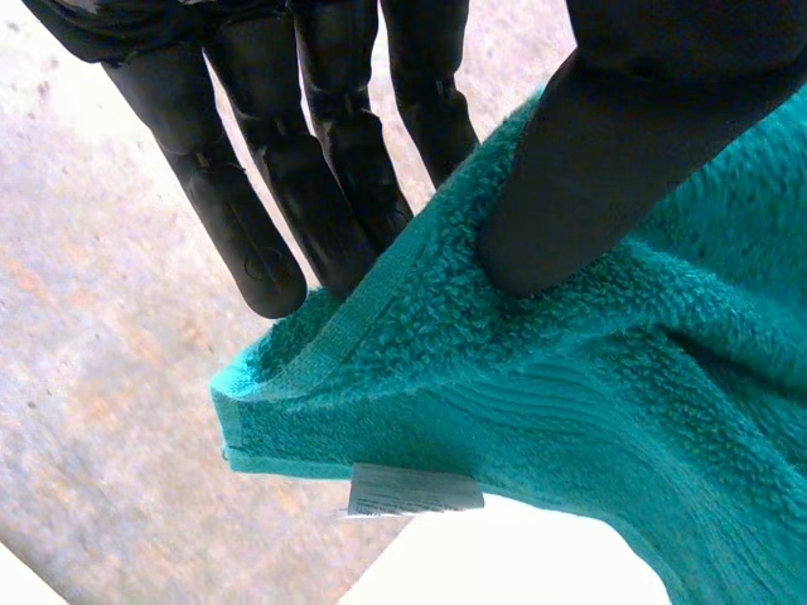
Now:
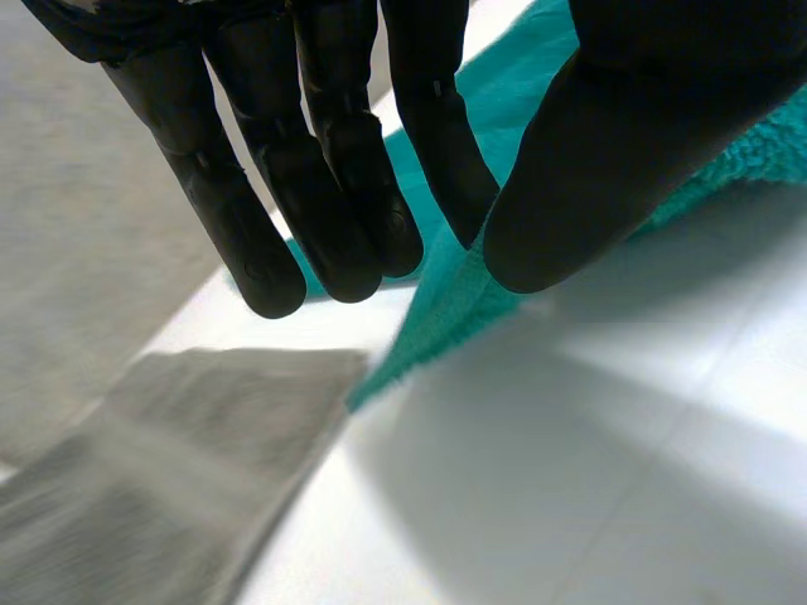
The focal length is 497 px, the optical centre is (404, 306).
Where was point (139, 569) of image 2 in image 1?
out of view
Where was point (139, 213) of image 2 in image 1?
[333, 505]
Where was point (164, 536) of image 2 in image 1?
out of view
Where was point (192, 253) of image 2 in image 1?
[367, 537]
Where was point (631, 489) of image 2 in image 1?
out of view
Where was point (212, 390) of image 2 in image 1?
out of view
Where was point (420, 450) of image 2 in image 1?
out of view
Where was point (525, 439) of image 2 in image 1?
out of view
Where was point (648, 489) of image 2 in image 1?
out of view
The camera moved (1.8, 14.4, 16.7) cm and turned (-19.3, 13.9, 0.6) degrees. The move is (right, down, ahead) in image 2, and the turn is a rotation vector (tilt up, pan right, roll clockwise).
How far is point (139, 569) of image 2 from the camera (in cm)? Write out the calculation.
Same point in image 1: out of view, so can't triangulate
Estimated depth ≈ 21.5 cm
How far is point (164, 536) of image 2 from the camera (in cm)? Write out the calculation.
Same point in image 1: out of view, so can't triangulate
Estimated depth ≈ 22.7 cm
